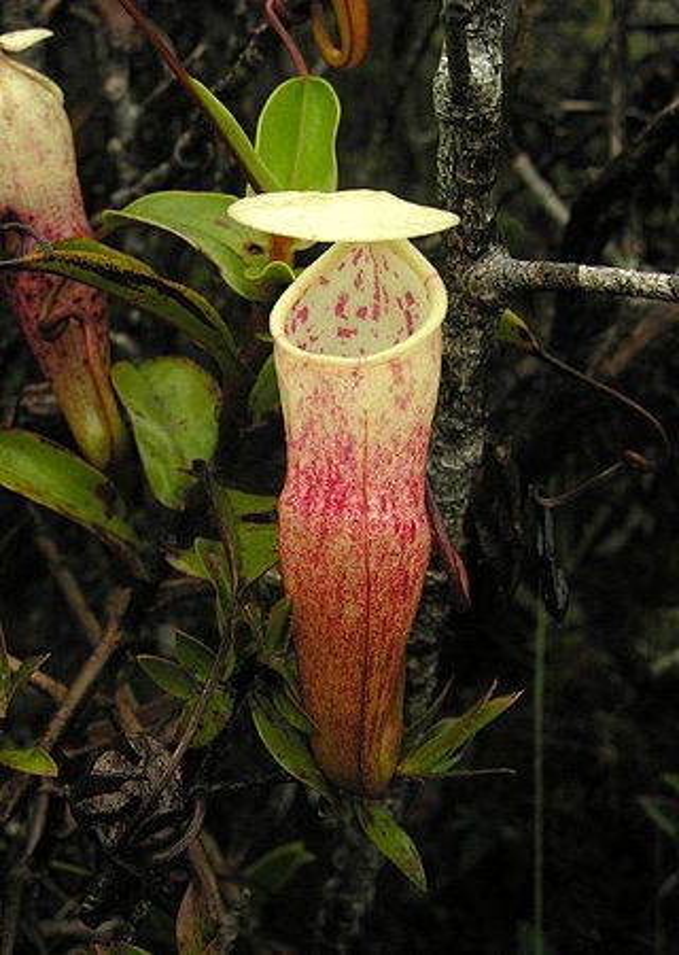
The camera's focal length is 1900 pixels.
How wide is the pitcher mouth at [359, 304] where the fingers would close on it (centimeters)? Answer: approx. 4.8 cm
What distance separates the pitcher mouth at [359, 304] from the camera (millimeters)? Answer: approx. 520 mm
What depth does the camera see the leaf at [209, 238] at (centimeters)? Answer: approx. 52.8 cm
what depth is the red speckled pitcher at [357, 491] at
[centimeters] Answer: approx. 47.9 cm
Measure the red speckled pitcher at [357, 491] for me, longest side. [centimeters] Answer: approx. 14.0 cm
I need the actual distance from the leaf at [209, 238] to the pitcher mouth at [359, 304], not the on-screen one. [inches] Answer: approx. 1.8 in
